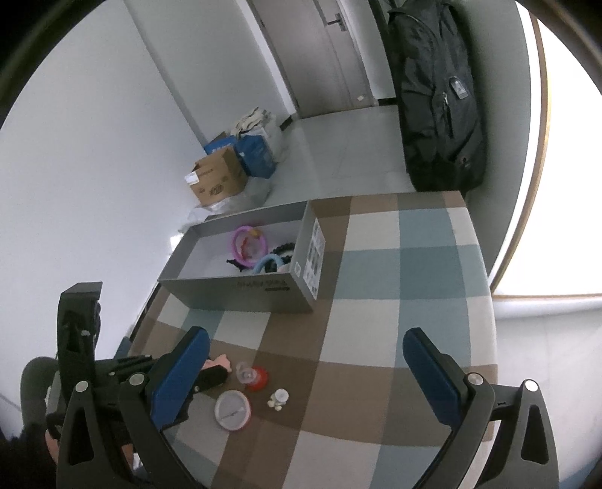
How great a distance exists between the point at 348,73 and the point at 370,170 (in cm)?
147.8

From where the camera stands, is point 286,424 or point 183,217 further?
point 183,217

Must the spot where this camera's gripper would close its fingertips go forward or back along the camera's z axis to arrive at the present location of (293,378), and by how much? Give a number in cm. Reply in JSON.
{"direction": "forward", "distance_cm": 5.2}

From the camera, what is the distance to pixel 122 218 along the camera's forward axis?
0.81 m

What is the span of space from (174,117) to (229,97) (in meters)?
0.60

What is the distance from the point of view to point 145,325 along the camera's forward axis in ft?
0.94

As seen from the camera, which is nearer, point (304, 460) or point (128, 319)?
point (304, 460)

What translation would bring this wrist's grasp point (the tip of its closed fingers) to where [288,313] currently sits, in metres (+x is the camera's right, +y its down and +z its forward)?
(-0.020, 0.016, 0.099)

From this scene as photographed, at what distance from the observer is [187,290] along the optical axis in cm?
23.6

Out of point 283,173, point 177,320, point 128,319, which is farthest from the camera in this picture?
point 283,173

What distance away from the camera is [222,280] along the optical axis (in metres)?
0.20

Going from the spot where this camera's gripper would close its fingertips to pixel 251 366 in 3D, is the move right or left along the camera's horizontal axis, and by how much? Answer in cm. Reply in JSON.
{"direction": "left", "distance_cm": 5.4}

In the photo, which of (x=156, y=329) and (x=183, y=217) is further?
(x=183, y=217)

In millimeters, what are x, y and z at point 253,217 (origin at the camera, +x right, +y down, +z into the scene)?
(-65, -52, 268)

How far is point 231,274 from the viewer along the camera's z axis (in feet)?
0.96

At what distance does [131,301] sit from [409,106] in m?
1.23

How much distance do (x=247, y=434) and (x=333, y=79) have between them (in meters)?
2.58

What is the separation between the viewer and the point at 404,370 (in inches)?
6.10

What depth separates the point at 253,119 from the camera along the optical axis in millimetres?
1229

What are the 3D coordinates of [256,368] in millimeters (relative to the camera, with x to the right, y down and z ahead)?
(-47, 98, 192)

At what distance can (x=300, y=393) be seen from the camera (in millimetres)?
170

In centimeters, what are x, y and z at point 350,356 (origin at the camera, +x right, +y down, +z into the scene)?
(3.6, 7.8, 17.9)

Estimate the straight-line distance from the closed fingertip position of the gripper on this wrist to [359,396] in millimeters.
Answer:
81

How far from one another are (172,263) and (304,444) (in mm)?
252

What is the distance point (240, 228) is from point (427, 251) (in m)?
0.22

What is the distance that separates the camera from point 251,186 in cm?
118.8

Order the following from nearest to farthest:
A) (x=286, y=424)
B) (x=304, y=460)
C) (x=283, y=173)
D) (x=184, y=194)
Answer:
(x=304, y=460) < (x=286, y=424) < (x=184, y=194) < (x=283, y=173)
